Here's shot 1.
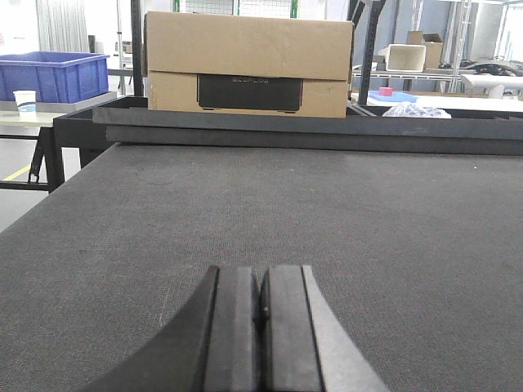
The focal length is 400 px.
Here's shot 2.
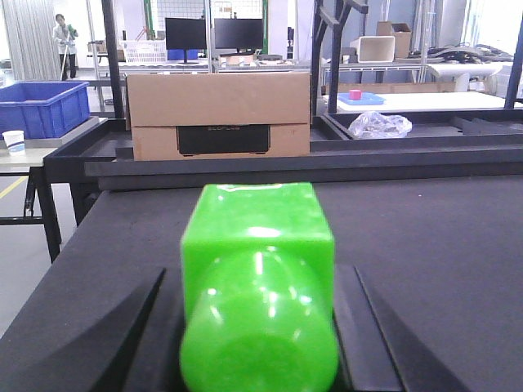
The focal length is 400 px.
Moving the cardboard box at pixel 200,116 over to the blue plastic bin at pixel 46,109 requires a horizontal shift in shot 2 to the left.
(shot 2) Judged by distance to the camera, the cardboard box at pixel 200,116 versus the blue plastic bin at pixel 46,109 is closer.
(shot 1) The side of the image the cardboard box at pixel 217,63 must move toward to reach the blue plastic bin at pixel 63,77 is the left.
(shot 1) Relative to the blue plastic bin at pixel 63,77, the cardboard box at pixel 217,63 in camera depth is closer.
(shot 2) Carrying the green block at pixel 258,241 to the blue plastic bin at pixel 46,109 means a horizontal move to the left in the frame.
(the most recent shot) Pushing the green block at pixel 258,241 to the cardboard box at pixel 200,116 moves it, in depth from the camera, farther
